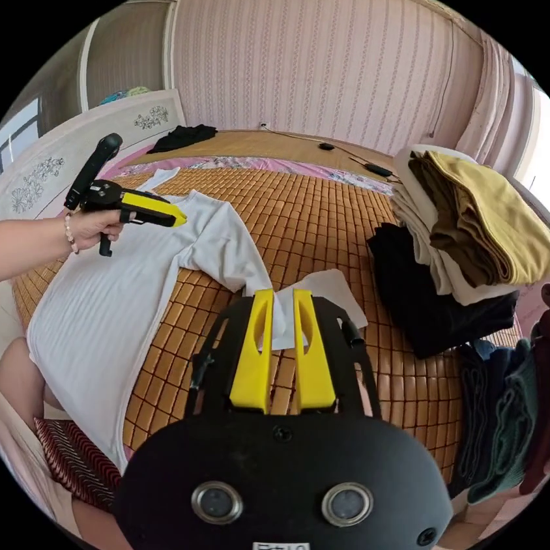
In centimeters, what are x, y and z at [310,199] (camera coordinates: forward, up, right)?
(43.2, 18.9, 8.7)

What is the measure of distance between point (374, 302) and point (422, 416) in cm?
17.9

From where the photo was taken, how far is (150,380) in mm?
169

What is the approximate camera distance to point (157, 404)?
15.1cm

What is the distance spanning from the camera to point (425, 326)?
171 mm

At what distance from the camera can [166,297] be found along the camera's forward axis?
0.797 ft

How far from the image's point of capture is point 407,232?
237 mm

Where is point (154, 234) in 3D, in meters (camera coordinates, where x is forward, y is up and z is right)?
(0.339, 0.091, -0.258)

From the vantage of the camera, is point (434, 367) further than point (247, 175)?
No

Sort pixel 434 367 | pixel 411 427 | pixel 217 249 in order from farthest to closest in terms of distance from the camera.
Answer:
pixel 217 249
pixel 434 367
pixel 411 427

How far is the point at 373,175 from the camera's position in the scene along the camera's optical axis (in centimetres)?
62.6

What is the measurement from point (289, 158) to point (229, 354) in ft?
2.584

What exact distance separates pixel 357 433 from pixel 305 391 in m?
0.024

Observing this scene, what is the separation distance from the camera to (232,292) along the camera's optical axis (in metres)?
0.250

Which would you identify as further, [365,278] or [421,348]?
[365,278]

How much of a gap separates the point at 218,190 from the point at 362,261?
1.320 ft

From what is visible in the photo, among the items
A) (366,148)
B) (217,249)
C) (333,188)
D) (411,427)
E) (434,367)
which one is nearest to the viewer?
(411,427)

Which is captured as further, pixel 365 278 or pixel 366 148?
pixel 366 148

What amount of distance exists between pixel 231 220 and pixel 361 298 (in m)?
0.275

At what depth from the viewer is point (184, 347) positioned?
200mm

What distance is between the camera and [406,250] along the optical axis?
0.223 metres

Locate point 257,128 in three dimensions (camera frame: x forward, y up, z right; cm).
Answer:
(115.6, 113.4, -15.0)

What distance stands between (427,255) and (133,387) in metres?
0.412
